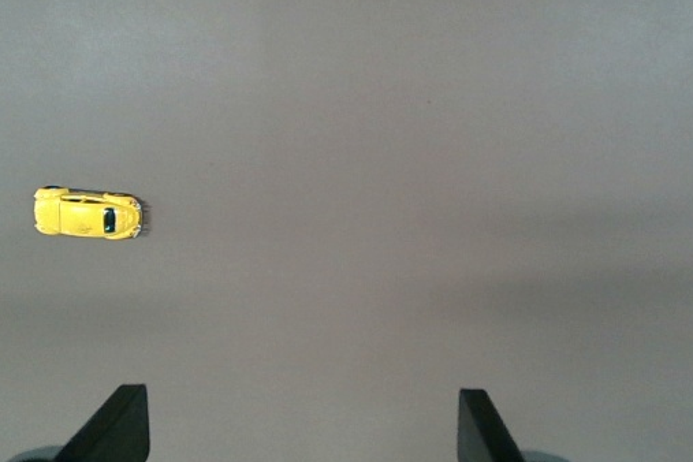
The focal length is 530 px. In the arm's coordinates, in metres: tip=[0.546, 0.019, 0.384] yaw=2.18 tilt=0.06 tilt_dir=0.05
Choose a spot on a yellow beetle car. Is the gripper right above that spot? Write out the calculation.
Yellow beetle car: pixel (79, 212)
Spot straight below the gripper: (339, 203)
Gap right in the image ≈ -0.256 m
Gap up in the image ≈ -0.001 m
Image right, in the arm's axes = (cos(yaw), sin(yaw)) = (cos(2.18), sin(2.18)) = (-0.572, 0.820)
Image up, in the arm's axes = (-sin(yaw), cos(yaw)) = (-0.820, -0.572)
Move = gap right × image right + gap up × image up = -0.256 × (-0.572, 0.820) + (-0.001) × (-0.820, -0.572) = (0.147, -0.209) m
Target = tip + move = (0.546, 0.019) + (0.147, -0.209) = (0.693, -0.190) m
Distance to move = √(0.147² + (-0.209)²) = 0.256 m
Lined up (within 0.02 m)? 0.256 ≥ 0.02, so no
